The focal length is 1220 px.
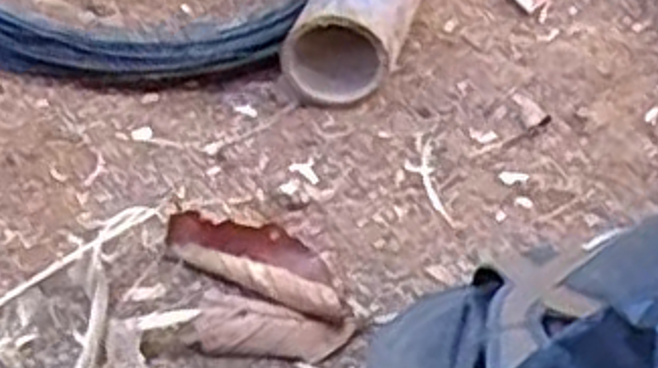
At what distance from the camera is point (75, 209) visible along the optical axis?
0.706 m

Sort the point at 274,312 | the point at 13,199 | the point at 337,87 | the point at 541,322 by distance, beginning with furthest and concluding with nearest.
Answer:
the point at 337,87 > the point at 13,199 > the point at 274,312 > the point at 541,322

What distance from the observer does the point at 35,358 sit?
0.608m

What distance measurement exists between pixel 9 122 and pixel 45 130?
0.025 meters

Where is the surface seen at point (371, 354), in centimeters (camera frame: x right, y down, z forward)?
(1.9, 8.0, 57.9)

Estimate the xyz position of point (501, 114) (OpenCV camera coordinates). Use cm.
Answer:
(10.6, -4.4, 76.6)

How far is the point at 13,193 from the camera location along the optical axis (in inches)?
28.26

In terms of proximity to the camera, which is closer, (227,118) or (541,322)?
(541,322)

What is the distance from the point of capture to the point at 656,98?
0.767m

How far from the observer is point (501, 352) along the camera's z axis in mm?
548

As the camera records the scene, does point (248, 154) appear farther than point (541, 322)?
Yes

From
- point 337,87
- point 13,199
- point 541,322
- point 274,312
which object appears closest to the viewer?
point 541,322

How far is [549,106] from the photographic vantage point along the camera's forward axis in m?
0.762

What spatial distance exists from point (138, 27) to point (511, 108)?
27.0 cm

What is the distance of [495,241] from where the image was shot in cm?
66.2

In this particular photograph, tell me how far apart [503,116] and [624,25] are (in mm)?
139

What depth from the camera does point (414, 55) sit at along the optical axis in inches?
32.64

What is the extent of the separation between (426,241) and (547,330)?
123mm

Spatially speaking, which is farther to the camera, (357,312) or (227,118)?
(227,118)

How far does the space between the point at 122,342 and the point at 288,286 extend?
0.089 m

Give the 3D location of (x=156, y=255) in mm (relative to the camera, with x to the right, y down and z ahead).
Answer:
(-95, 40, 668)

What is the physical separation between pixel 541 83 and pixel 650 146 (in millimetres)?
90

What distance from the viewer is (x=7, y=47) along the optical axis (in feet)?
2.611
